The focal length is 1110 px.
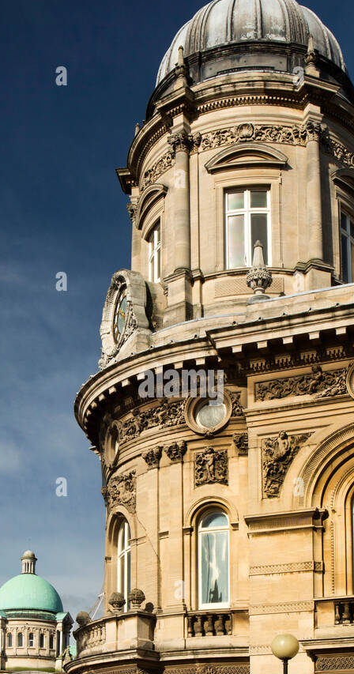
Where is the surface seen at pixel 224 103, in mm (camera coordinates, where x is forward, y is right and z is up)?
(37279, 1547, 7638)

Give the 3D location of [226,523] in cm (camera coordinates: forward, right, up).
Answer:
(2914, 131, -492)

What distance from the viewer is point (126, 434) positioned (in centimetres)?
3238

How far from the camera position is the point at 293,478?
2619 centimetres

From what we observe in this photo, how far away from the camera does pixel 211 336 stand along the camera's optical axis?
28.0 metres

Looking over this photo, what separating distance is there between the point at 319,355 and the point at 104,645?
31.4ft

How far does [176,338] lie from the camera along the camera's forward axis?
107 ft

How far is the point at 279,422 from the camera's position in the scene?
2693cm

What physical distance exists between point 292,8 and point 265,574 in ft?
76.6

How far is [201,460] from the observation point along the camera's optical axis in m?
29.5

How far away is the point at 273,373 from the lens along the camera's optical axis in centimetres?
2739

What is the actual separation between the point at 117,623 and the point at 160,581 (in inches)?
64.4

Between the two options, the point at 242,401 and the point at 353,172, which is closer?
the point at 242,401

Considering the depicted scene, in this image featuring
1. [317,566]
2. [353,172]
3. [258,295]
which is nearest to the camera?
[317,566]

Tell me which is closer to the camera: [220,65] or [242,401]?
[242,401]

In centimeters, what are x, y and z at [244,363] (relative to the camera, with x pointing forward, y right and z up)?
(2782, 169, -65)

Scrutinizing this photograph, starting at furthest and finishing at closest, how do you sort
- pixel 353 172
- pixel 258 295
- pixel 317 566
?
pixel 353 172, pixel 258 295, pixel 317 566

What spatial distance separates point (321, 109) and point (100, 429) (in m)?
12.9

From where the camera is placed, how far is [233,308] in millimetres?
34567

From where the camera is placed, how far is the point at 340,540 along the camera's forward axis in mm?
25531

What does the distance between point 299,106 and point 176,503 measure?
14906 mm

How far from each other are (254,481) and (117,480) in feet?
23.5

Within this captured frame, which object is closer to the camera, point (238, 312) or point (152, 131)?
point (238, 312)
